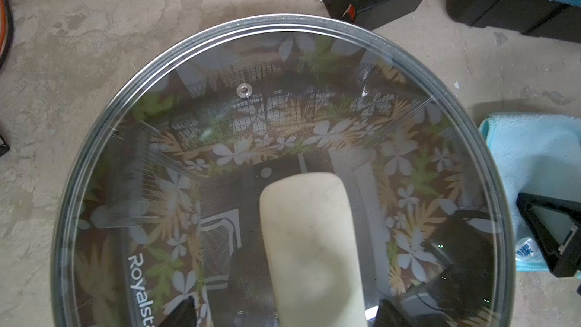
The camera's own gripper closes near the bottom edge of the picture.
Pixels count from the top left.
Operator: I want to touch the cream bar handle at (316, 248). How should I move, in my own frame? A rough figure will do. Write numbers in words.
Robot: Right twelve millimetres, up twelve millimetres and forward twenty-one millimetres.
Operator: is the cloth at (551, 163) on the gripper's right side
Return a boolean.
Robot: True
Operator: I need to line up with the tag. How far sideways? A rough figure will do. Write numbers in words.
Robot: Right two hundred fifty millimetres.
